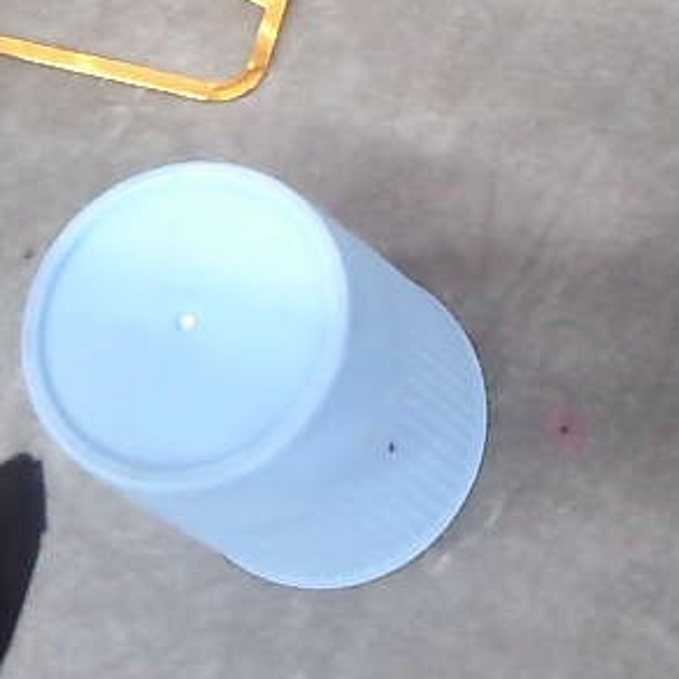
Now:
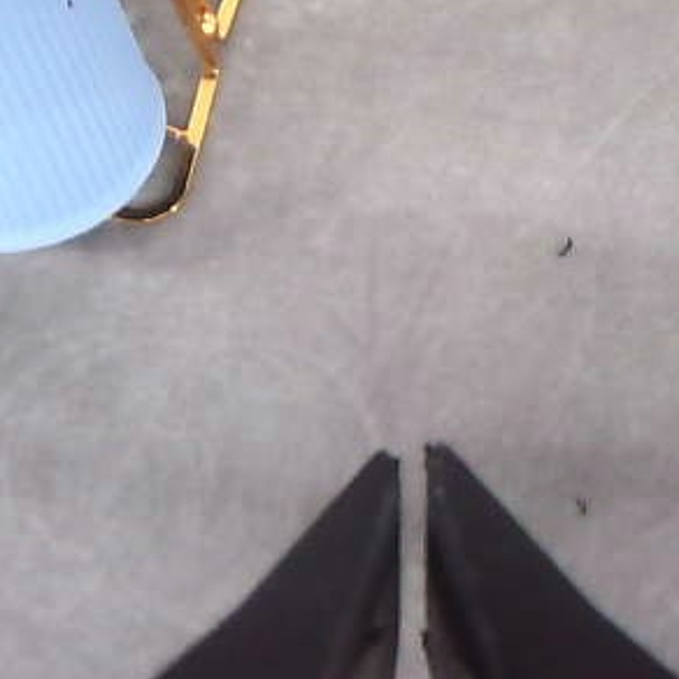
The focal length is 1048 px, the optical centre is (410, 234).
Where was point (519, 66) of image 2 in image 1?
out of view
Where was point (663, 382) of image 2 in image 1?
out of view
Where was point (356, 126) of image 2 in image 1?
[488, 14]
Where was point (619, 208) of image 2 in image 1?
out of view
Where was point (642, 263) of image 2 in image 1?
out of view
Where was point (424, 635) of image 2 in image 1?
on the gripper
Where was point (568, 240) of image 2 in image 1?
out of view
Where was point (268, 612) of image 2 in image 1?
on the gripper
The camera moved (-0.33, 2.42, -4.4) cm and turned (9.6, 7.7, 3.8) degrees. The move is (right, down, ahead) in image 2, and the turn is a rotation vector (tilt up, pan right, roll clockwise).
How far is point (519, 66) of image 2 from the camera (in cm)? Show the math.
In image 1: out of view, so can't triangulate
Depth by eye ≈ 36.4 cm
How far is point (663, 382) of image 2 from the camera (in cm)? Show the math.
In image 1: out of view, so can't triangulate
Depth by eye ≈ 31.0 cm
